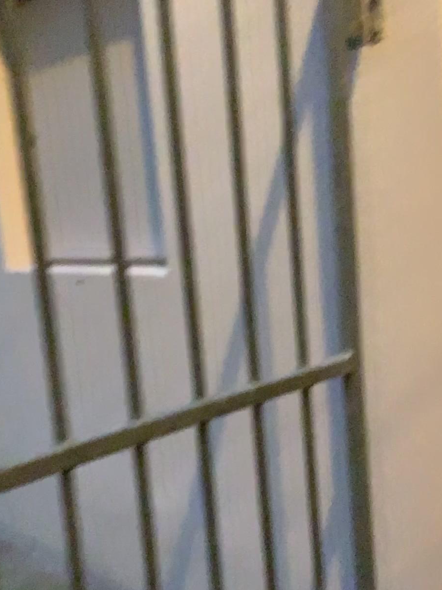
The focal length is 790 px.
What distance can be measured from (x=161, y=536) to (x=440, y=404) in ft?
2.80

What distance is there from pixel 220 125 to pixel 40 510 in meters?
1.45

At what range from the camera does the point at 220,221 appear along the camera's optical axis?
6.02 ft

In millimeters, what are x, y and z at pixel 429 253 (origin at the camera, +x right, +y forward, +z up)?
(374, 1416, 73)

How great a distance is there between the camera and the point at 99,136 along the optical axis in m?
1.17

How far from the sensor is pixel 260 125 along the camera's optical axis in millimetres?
1678

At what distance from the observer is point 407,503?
153 cm

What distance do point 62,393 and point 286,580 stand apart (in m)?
0.93

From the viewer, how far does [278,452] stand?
175 cm

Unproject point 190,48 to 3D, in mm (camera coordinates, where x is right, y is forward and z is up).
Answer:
(-67, 1781, 549)

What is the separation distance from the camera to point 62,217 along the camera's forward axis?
243 centimetres

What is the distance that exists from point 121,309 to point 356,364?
798 millimetres

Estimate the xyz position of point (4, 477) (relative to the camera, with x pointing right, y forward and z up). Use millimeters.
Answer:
(-275, 994, -232)

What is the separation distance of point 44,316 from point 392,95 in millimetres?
724

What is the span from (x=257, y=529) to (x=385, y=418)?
515mm

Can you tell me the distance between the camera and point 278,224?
169cm

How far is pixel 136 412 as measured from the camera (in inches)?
86.6

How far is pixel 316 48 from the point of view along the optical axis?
148 centimetres
